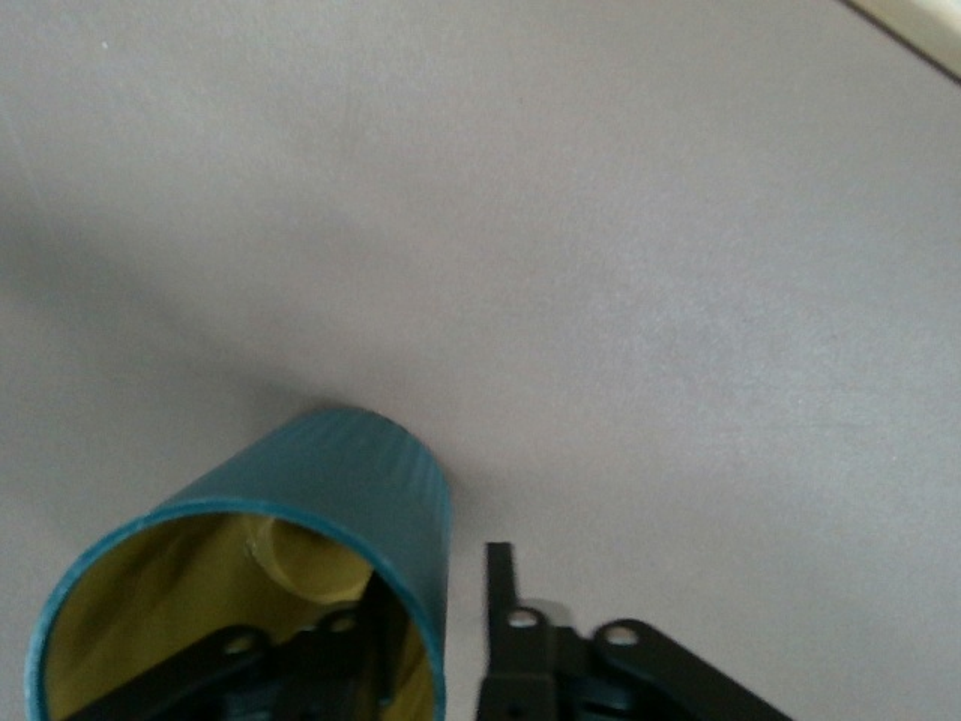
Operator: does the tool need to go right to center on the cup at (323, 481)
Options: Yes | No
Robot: No
